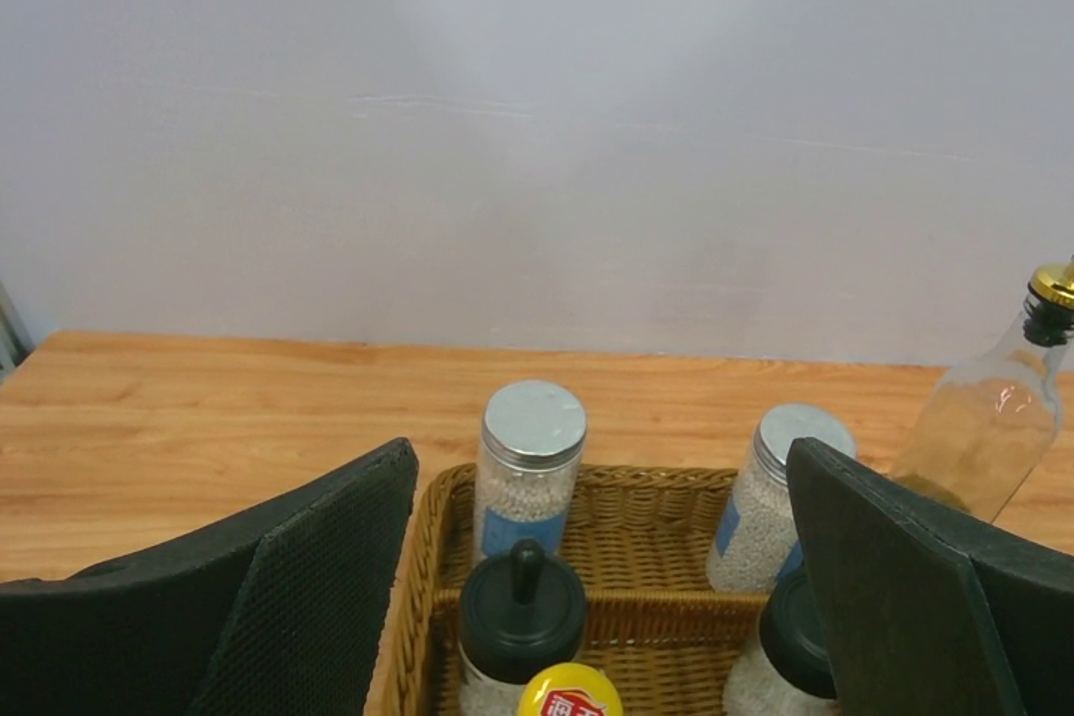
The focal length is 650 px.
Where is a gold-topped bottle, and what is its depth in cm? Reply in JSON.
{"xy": [989, 421], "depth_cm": 35.2}
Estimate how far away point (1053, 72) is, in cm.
53.7
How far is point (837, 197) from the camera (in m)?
0.59
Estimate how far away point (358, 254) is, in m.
0.57
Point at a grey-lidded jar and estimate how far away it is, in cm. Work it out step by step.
Pixel: (533, 418)
Edge pixels: (477, 467), (575, 479)
Span in pixels = sqrt((575 - 477)^2 + (479 - 467)^2) = 99 px
Actual span ≈ 5.5 cm
Distance from the camera = focal length * actual span / span in pixels = 650 * 5.5 / 99 = 36.1 cm
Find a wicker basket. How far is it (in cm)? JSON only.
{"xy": [669, 627], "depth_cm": 40.7}
